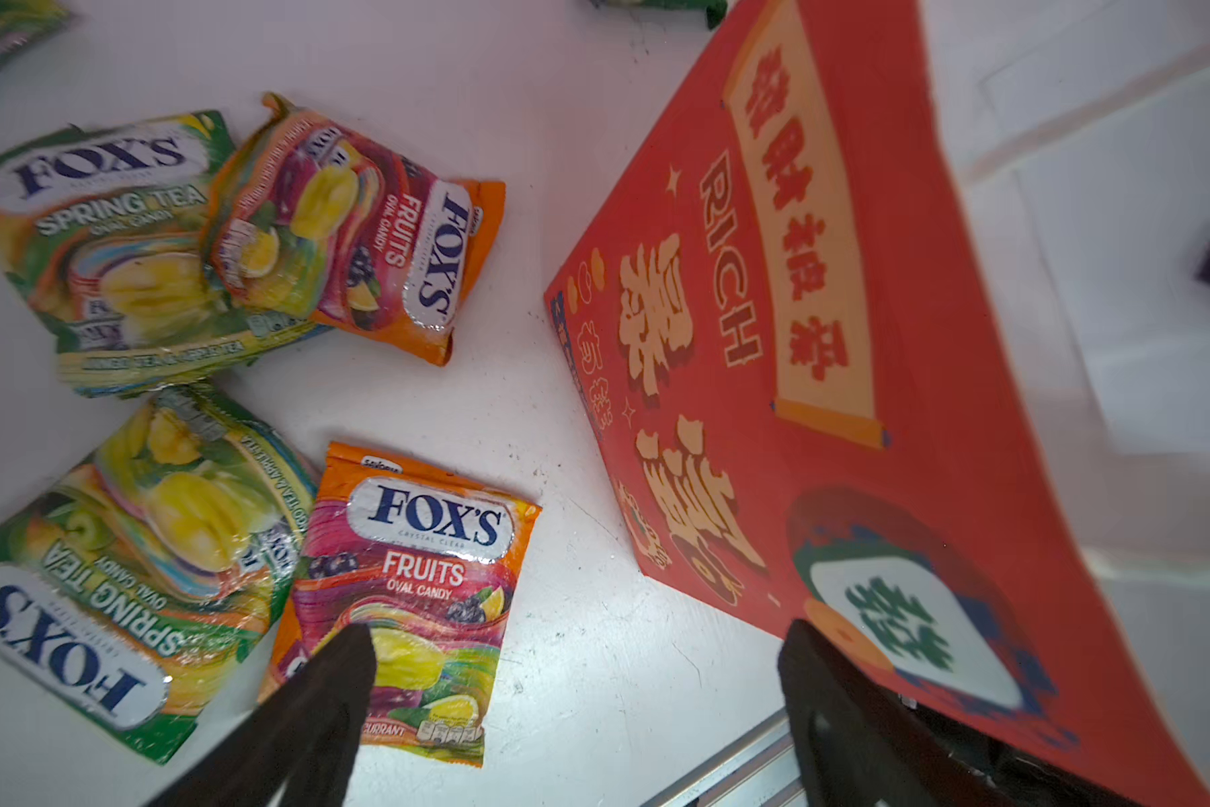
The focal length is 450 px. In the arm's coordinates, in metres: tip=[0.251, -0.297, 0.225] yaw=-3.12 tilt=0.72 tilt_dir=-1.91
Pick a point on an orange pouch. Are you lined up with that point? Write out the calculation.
Orange pouch: pixel (415, 580)
Where the gripper would land if lowered straight down: (470, 552)
Gap right in the picture ≈ -0.030 m
Gap up in the picture ≈ -0.012 m
Picture right, in the arm's axes = (cos(yaw), sin(yaw)) = (cos(-3.12), sin(-3.12)) = (-1.000, -0.022)
Picture up, in the arm's axes = (-sin(yaw), cos(yaw)) = (0.022, -1.000)
Move = gap right · picture right + gap up · picture up = -0.030 · (-1.000, -0.022) + (-0.012) · (0.022, -1.000) = (0.030, 0.013) m
Target = tip + move = (0.251, -0.297) + (0.030, 0.013) = (0.281, -0.284) m
Distance to move = √(0.030² + 0.013²) = 0.033 m
Lined up (within 0.02 m)? 0.033 ≥ 0.02, so no
